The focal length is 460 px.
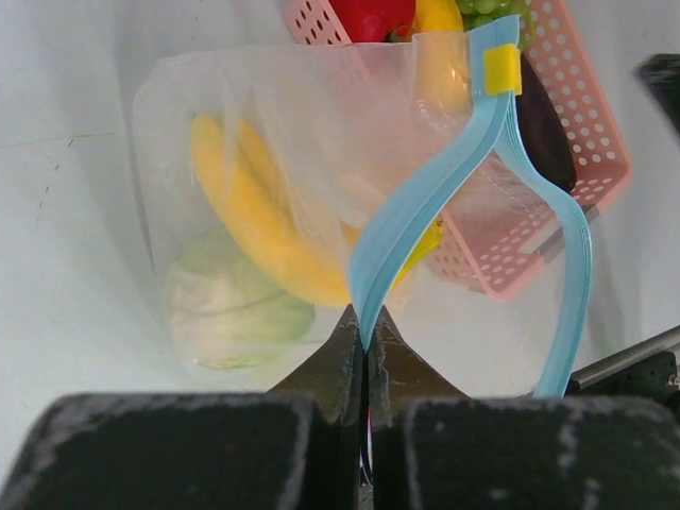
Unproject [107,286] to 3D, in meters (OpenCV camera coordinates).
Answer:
(-0.163, 0.022, 0.333)

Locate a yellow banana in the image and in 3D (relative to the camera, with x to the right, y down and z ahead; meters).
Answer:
[250,213], at (-0.054, -0.026, 0.285)

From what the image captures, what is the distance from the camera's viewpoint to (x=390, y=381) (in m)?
0.084

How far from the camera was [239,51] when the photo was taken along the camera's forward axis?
1.173 ft

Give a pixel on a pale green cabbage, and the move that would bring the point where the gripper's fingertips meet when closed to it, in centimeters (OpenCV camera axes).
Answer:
(221, 303), offset (-8.1, 1.0, 13.5)

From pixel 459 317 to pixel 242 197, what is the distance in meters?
0.256

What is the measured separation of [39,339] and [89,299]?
3.9 centimetres

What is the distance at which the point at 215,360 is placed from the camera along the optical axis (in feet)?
0.990

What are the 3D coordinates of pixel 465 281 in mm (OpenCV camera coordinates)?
(108, 22, 386)

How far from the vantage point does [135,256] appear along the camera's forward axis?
13.34 inches

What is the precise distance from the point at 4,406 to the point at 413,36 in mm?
385

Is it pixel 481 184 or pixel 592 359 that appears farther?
pixel 592 359

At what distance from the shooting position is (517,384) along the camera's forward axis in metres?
0.476

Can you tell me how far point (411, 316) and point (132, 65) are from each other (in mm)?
302

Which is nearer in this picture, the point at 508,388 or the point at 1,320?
the point at 1,320

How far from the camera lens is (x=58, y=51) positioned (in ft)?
1.047

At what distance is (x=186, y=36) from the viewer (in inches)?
13.69

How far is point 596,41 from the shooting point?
1.671 ft

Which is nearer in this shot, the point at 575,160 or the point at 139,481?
the point at 139,481
